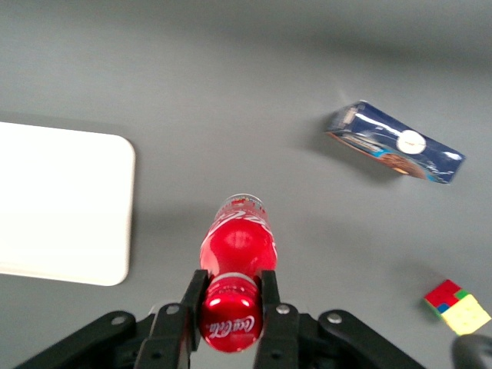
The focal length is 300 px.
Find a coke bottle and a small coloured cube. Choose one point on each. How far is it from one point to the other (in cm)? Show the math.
Coke bottle: pixel (237, 244), depth ~ 17.7 cm
Small coloured cube: pixel (456, 305), depth ~ 47.5 cm
Difference in the image plane ~ 37.7 cm
Depth difference = 47.5 - 17.7 = 29.8 cm
Distance = sqrt(difference in the image plane**2 + depth difference**2) = sqrt(37.7**2 + 29.8**2) = 48.1 cm
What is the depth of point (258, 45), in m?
0.48
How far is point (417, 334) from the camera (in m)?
0.54
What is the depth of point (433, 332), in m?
0.54
